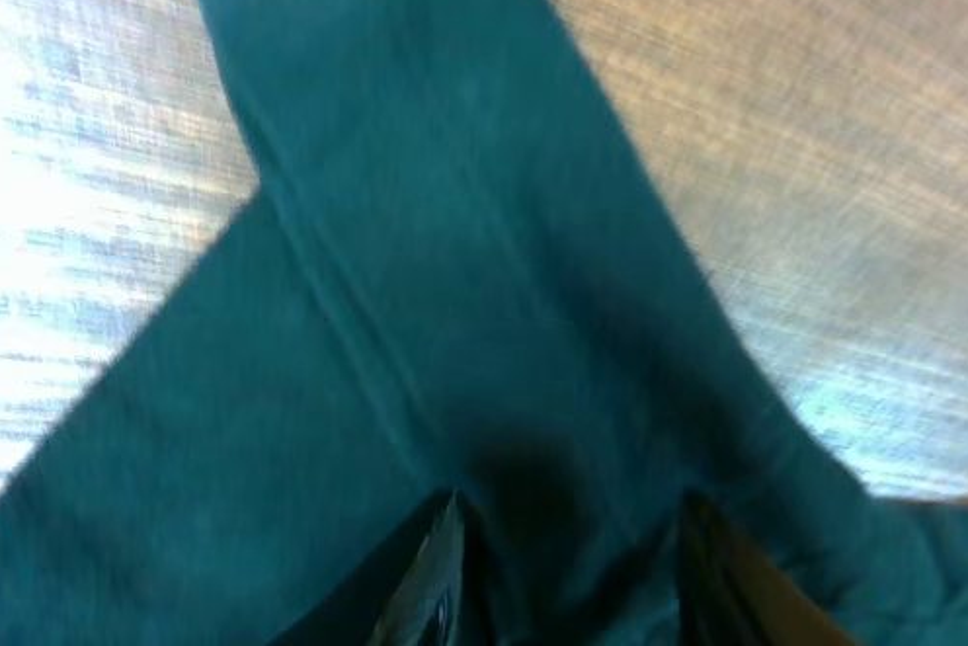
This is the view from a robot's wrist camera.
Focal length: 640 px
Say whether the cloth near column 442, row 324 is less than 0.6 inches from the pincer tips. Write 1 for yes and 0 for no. 0
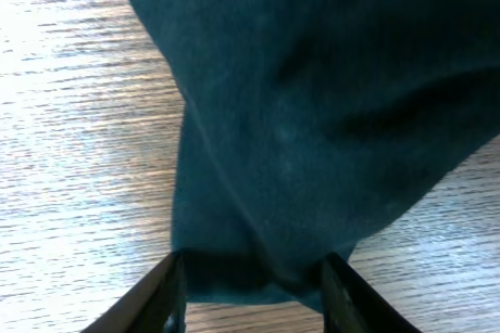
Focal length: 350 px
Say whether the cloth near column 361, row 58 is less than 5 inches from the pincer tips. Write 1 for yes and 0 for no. 1
